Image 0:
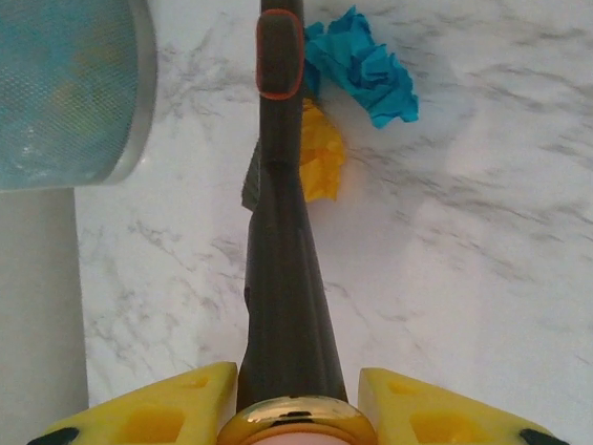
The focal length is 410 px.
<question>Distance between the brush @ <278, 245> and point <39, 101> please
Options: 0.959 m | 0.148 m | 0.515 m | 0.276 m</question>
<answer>0.276 m</answer>
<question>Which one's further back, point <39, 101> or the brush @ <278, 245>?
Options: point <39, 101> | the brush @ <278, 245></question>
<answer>point <39, 101></answer>
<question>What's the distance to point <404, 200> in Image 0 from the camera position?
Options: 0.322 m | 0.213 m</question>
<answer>0.213 m</answer>
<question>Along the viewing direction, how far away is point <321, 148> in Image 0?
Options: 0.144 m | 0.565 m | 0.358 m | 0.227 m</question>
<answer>0.227 m</answer>
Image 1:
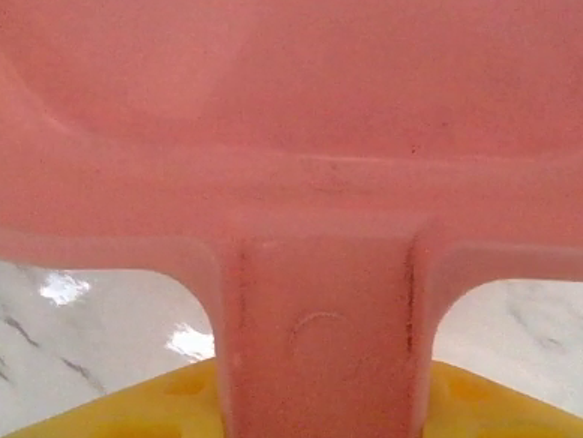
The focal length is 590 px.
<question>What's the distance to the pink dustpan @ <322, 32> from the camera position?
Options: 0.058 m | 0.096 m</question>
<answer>0.096 m</answer>
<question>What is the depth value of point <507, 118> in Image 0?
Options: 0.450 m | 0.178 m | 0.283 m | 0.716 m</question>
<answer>0.178 m</answer>
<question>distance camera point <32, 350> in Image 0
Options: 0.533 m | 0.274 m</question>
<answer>0.533 m</answer>
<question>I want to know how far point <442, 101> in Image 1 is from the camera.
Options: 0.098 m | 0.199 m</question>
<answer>0.098 m</answer>
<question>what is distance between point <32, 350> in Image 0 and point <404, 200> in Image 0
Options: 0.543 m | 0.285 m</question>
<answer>0.543 m</answer>
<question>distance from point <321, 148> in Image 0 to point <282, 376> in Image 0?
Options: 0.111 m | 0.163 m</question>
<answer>0.163 m</answer>
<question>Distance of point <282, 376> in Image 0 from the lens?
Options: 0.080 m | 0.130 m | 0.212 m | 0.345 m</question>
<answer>0.080 m</answer>
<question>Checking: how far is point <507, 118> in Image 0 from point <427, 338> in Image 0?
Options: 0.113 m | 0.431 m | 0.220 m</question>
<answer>0.113 m</answer>
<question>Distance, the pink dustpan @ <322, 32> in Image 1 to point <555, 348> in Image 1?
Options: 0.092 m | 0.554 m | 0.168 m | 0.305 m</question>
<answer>0.092 m</answer>
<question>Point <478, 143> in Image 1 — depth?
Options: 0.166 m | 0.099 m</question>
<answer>0.099 m</answer>
